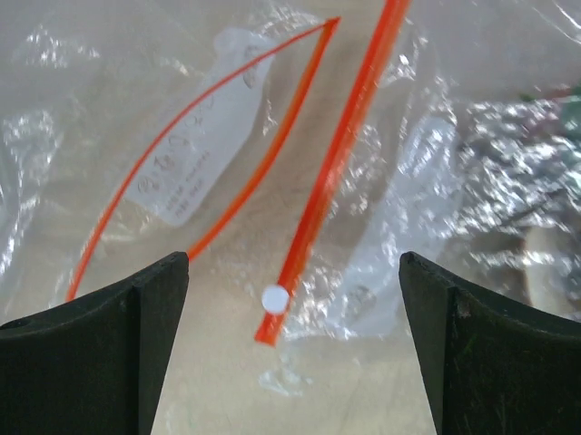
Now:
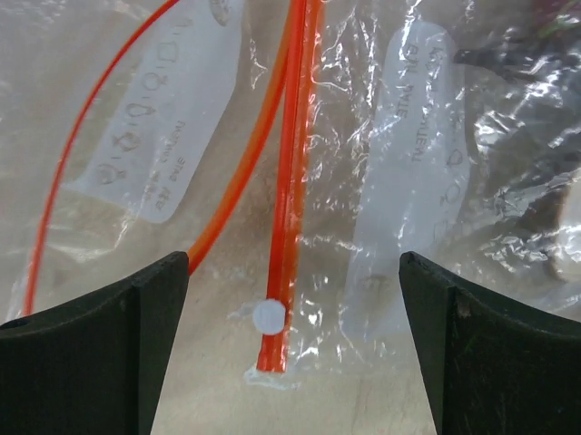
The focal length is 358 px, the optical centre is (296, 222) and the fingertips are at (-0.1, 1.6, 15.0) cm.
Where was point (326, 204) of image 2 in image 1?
[336, 225]
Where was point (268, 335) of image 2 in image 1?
[270, 314]
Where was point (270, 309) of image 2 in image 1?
[276, 293]
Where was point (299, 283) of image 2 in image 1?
[302, 280]
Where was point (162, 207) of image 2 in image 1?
[179, 215]
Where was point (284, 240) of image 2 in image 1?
[301, 243]
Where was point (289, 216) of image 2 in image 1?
[309, 225]
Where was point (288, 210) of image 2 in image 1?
[309, 221]
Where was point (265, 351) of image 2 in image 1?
[265, 326]
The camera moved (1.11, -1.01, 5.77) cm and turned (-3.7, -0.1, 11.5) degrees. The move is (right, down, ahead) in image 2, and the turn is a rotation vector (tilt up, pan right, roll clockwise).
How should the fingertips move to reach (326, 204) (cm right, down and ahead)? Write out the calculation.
Match in image 1: (336, 225)
Lens distortion: small
With the camera's turn undone = (336, 225) rotated by (3.7, 0.1, -11.5) degrees = (334, 194)
Disparity in y = 194 − 204 = -10 px
Pixels from centre = 194 − 222 = -28 px
Depth = (focal length × move down − pixels from centre × move ahead) ÷ disparity = (358 × (-1.01) − (-28) × 5.77) ÷ (-10) = (-361.58 − (-161.56)) ÷ (-10) = -200.02 ÷ (-10) = 20.0 cm
Right of the camera = (x − centre x) × depth ÷ focal length = (326 − 296) × 20.0 ÷ 358 = 1.7 cm
Down from the camera = (y − centre y) × depth ÷ focal length = (204 − 222) × 20.0 ÷ 358 = -1.0 cm
From the fingertips = (right, down, depth) − fingertips = (1.7, -1.0, 20.0) − (-0.1, 1.6, 15.0) = (1.8, -2.6, 5.0) cm
Would closing now pinch that exact spot? no
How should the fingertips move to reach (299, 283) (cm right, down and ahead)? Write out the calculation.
Match in image 1: (302, 280)
Lens distortion: small
With the camera's turn undone = (302, 280) rotated by (3.7, 0.1, -11.5) degrees = (312, 254)
Disparity in y = 254 − 283 = -29 px
Pixels from centre = 254 − 222 = 32 px
Depth = (focal length × move down − pixels from centre × move ahead) ÷ disparity = (358 × (-1.01) − 32 × 5.77) ÷ (-29) = (-361.58 − 184.64) ÷ (-29) = -546.22 ÷ (-29) = 18.8 cm
Right of the camera = (x − centre x) × depth ÷ focal length = (299 − 296) × 18.8 ÷ 358 = 0.2 cm
Down from the camera = (y − centre y) × depth ÷ focal length = (283 − 222) × 18.8 ÷ 358 = 3.2 cm
From the fingertips = (right, down, depth) − fingertips = (0.2, 3.2, 18.8) − (-0.1, 1.6, 15.0) = (0.3, 1.6, 3.8) cm
Would closing now pinch that exact spot? no
